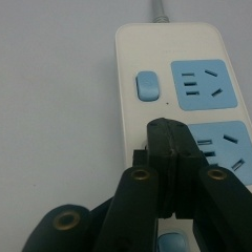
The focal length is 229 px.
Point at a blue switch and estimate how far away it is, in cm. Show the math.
Pixel: (147, 85)
Edge pixels: (137, 86), (159, 86)
Size in pixels = 159 - 137 = 22 px
True size ≈ 1.2 cm
Depth = focal length * true size / size in pixels = 229 * 1.2 / 22 = 12.5 cm
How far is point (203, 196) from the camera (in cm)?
6.7
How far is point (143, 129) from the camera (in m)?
0.116
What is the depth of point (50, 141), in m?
0.139
